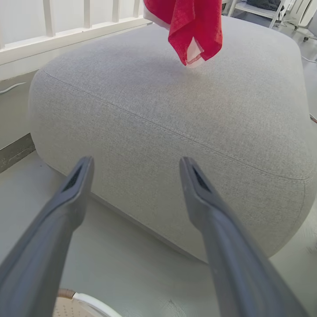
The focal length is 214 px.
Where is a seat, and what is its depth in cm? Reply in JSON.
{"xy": [178, 118], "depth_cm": 32.9}
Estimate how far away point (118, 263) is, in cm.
47.0
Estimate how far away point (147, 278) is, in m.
0.455
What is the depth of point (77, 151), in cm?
41.4
